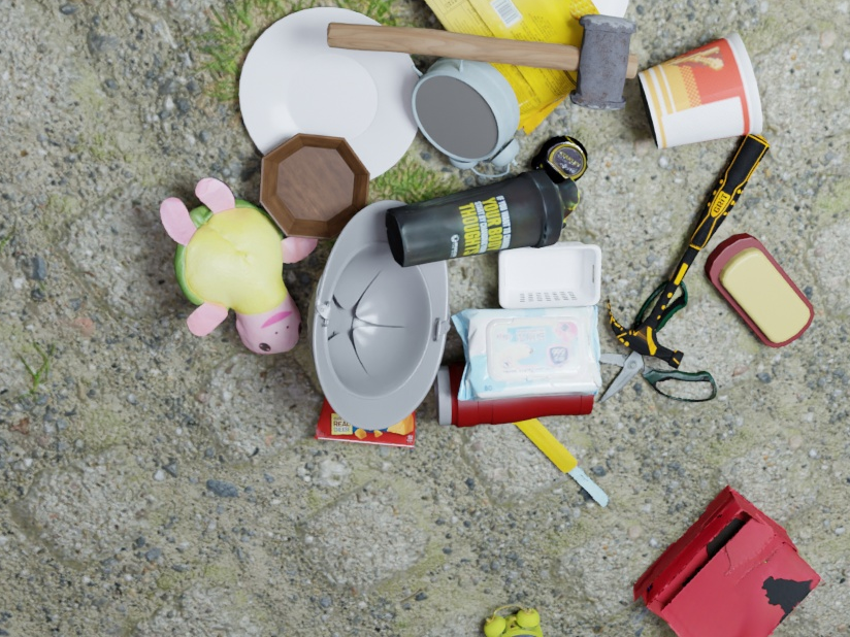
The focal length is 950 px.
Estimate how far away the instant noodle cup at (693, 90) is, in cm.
112.8
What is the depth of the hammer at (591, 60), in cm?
100.2
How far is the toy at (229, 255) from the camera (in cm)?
112.1
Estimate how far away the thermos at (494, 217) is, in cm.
112.2
